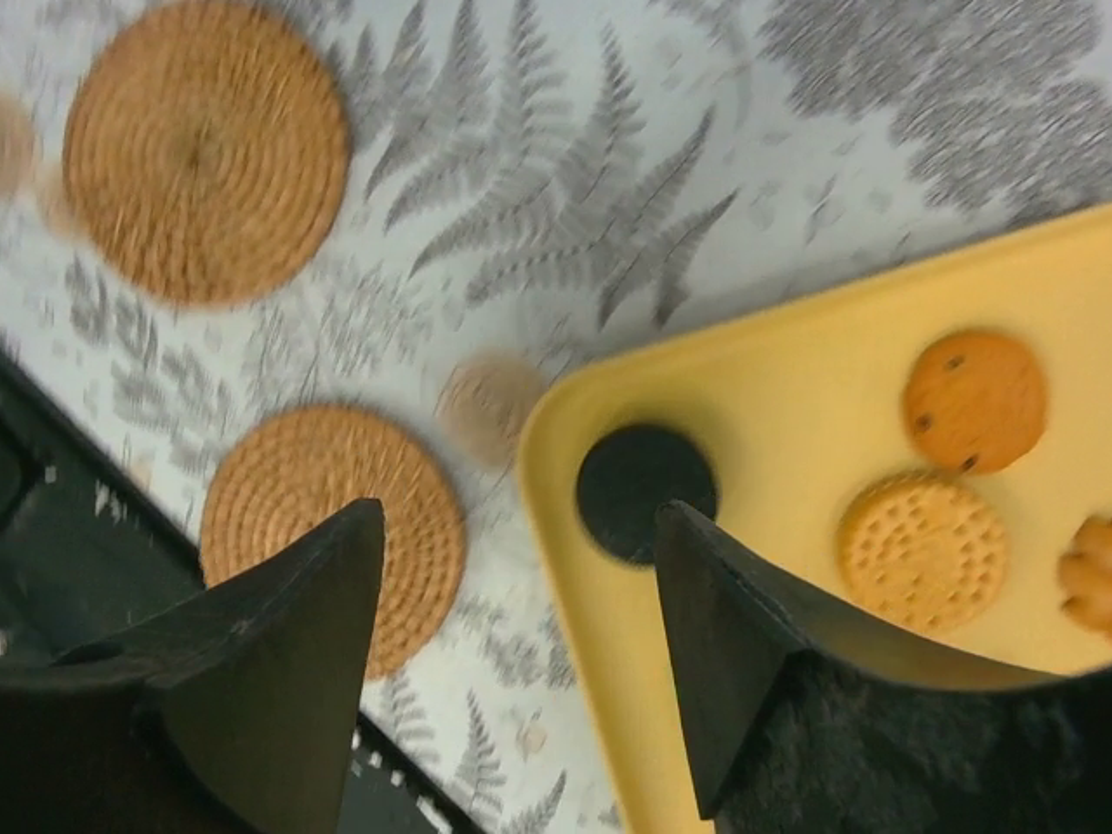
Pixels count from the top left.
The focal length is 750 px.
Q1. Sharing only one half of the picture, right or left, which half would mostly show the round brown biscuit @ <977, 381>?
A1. Right

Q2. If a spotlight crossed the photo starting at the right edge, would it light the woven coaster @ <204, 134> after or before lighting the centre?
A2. After

